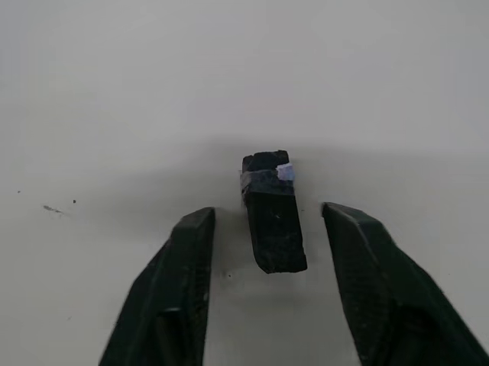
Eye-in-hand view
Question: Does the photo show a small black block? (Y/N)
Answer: Y

